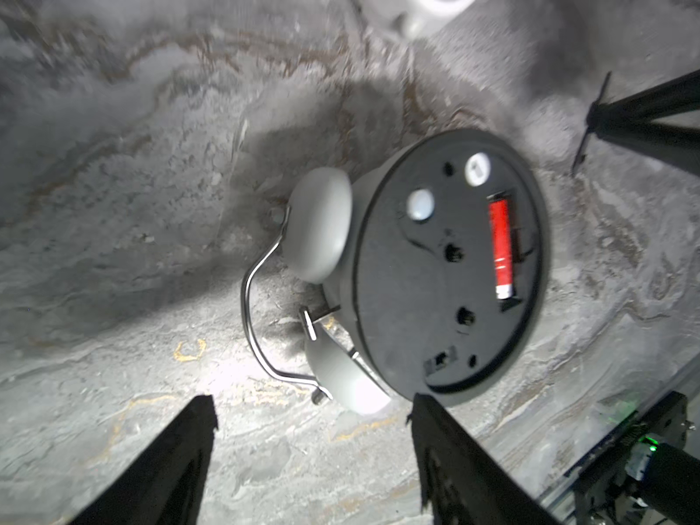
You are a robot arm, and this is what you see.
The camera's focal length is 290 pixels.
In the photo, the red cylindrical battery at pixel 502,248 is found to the right of the gripper.
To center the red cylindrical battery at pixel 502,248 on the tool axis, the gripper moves 9.0 centimeters to the right and 2.4 centimeters up.
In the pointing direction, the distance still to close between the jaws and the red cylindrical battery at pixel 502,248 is 6.4 centimeters.
